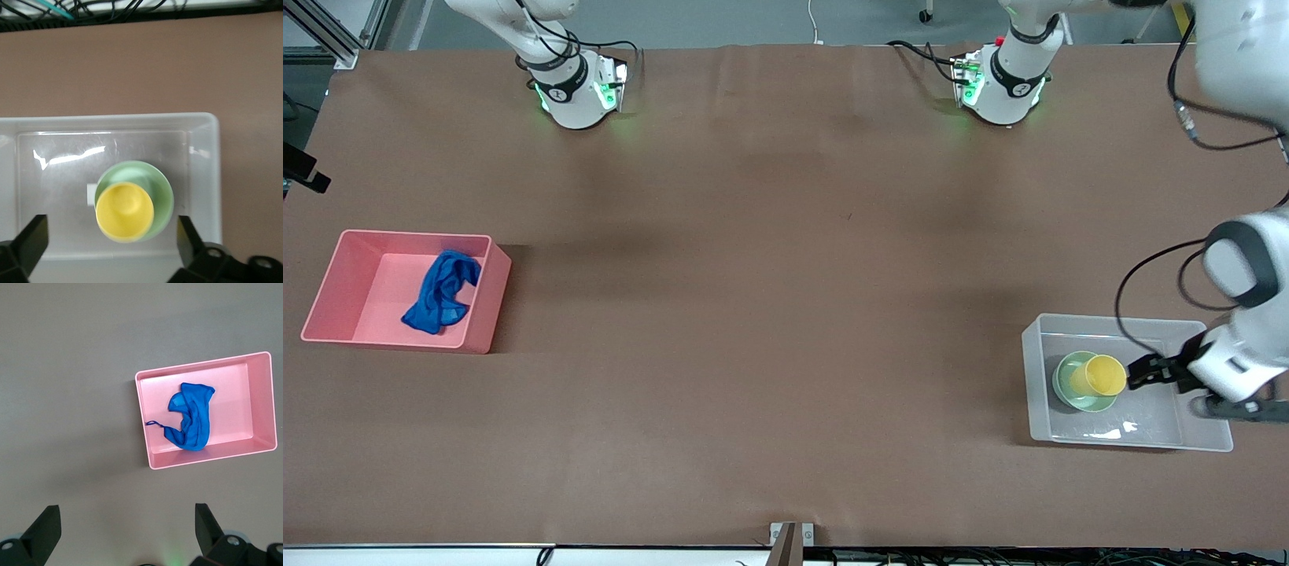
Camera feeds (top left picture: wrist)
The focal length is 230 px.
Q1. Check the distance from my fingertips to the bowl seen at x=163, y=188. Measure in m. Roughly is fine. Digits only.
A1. 0.19

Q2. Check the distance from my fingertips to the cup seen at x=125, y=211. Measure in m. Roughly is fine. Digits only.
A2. 0.15

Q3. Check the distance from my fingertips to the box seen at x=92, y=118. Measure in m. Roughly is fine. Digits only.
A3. 0.16

